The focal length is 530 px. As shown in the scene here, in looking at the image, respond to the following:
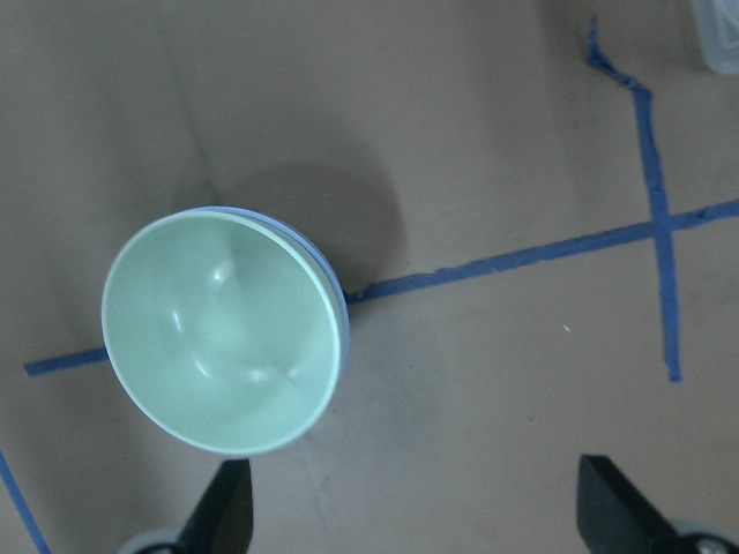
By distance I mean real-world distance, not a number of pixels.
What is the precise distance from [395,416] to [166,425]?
0.142 metres

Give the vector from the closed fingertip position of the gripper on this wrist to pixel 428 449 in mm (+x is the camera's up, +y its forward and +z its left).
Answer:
(-59, 201, -25)

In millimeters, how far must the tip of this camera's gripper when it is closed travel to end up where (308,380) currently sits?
171

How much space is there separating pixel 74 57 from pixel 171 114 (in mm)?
65

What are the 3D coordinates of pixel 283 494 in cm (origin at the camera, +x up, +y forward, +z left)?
(-15.9, 38.2, 6.7)

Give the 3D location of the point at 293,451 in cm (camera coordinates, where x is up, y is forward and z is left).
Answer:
(-12.5, 37.2, 5.8)

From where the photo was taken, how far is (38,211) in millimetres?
342

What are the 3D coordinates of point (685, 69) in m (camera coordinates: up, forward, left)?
(0.109, 0.283, -0.165)

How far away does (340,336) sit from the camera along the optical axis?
275mm

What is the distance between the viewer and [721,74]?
282 mm

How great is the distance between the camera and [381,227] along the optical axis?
0.322 metres

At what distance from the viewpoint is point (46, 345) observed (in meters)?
0.368

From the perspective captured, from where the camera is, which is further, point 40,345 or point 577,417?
point 40,345

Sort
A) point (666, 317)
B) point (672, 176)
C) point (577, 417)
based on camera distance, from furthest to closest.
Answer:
1. point (577, 417)
2. point (666, 317)
3. point (672, 176)

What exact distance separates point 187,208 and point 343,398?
0.521 ft

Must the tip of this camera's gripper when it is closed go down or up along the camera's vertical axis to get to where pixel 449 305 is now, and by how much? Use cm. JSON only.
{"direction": "up", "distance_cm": 4.0}

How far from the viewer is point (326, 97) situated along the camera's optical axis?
12.01 inches

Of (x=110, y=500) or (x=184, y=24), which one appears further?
(x=110, y=500)

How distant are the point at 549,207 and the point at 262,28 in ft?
0.629

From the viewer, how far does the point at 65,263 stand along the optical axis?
1.149ft

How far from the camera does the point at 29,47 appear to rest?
31.4 centimetres

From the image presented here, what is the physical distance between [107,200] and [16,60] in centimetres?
9.5

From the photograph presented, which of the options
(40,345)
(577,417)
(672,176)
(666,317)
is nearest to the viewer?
(672,176)

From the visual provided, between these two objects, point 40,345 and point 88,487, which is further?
point 88,487

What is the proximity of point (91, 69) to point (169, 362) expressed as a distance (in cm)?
18.0

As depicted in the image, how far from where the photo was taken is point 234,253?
12.72 inches

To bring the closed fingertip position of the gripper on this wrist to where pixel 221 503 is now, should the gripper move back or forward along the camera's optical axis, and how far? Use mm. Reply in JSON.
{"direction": "back", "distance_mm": 40}
